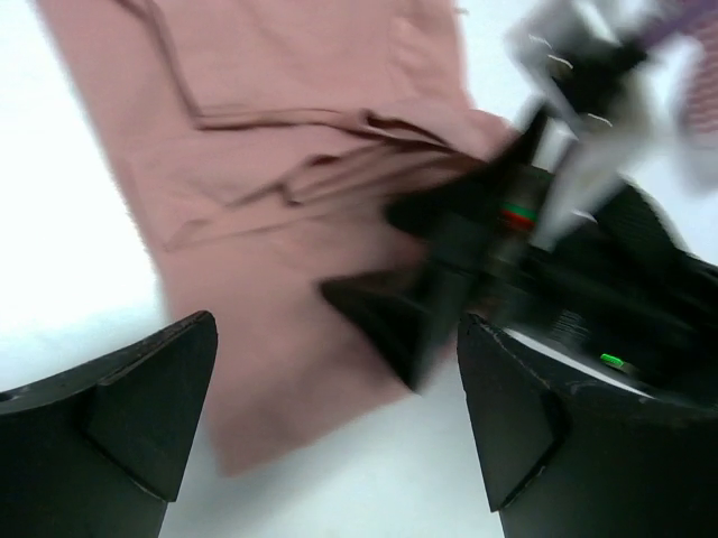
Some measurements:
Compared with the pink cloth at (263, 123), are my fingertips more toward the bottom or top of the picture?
bottom
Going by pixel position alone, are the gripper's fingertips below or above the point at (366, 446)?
above
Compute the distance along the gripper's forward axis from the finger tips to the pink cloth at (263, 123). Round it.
roughly 0.14 meters
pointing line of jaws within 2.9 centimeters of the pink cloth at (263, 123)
no
